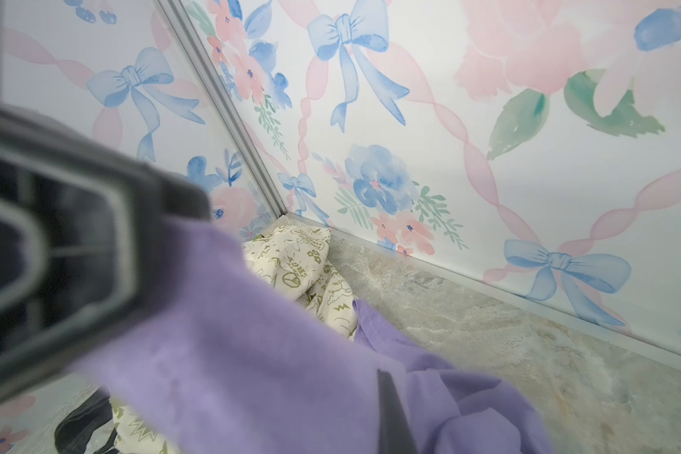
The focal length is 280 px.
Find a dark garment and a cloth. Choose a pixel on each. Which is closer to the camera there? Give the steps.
Dark garment: pixel (90, 416), depth ≈ 37.3 cm
Cloth: pixel (286, 255), depth ≈ 46.4 cm
Depths: 37.3 < 46.4
Closer: dark garment
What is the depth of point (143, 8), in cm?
52.5
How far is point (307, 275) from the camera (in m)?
0.46
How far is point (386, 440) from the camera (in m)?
0.06
